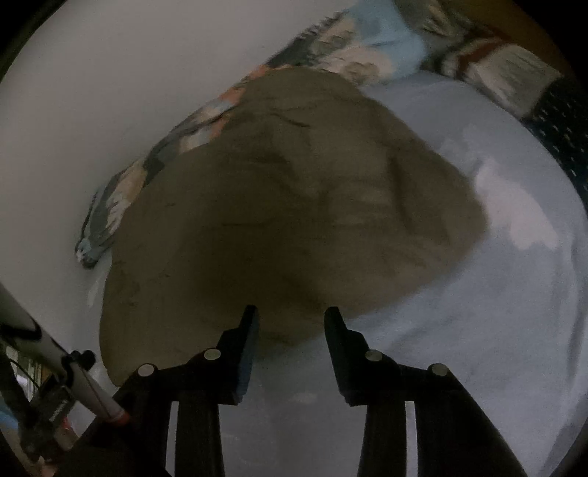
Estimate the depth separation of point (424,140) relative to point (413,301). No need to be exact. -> Close to 8cm.
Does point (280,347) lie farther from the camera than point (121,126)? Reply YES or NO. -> NO.
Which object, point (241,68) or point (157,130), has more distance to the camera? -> Point (157,130) is the more distant one.
